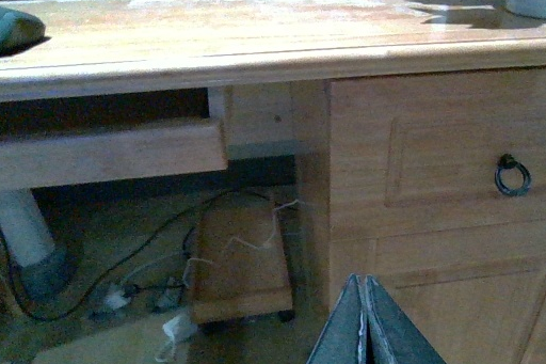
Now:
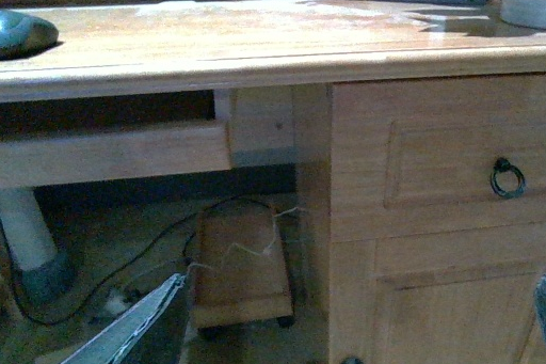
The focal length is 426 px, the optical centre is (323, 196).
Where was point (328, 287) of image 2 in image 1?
[329, 286]
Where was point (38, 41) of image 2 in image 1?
[22, 37]
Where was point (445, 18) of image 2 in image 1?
[447, 8]
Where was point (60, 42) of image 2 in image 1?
[46, 37]
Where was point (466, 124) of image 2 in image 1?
[470, 120]
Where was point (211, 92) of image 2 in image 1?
[205, 90]
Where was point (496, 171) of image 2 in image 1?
[500, 168]
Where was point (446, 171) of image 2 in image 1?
[449, 168]
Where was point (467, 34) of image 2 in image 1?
[471, 26]
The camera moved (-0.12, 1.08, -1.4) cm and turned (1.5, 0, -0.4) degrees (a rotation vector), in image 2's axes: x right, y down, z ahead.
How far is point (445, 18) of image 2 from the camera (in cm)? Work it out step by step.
Match in image 1: (447, 8)
Lens distortion: small
Corrected for the turn = (447, 8) rotated by (-1.5, 0, 0.4) degrees = (447, 22)
Shift in y = 22 − 18 = 4 px, too small to triangulate
Depth ≈ 57.8 cm
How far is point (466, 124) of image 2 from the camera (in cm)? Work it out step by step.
Match in image 1: (470, 120)
Lens distortion: small
Corrected for the turn = (470, 120) rotated by (-1.5, 0, 0.4) degrees = (470, 132)
Shift in y = 132 − 124 = 8 px, too small to triangulate
Depth ≈ 46.1 cm
